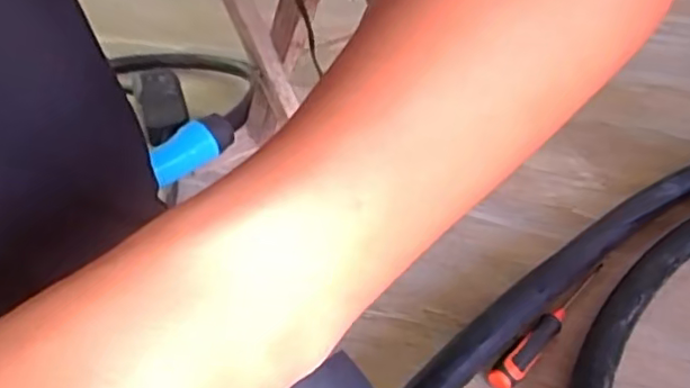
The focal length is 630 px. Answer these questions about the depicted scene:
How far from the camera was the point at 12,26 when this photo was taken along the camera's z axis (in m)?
0.220

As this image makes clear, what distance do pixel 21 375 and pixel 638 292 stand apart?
485 mm

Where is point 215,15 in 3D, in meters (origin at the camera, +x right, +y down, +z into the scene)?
(-0.196, -0.276, 1.098)

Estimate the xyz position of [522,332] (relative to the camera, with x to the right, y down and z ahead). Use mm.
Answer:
(143, 111, 481)

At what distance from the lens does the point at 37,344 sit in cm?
13.3

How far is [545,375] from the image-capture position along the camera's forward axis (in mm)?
471

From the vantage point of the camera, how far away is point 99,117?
25.9 centimetres

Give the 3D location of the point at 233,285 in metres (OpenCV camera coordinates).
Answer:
(-0.025, 0.022, 0.148)

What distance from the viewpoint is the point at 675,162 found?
812 millimetres

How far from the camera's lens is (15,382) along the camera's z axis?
128 millimetres

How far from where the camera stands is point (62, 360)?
0.130 meters

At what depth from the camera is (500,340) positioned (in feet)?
1.527

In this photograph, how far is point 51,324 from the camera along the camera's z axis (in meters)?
0.137
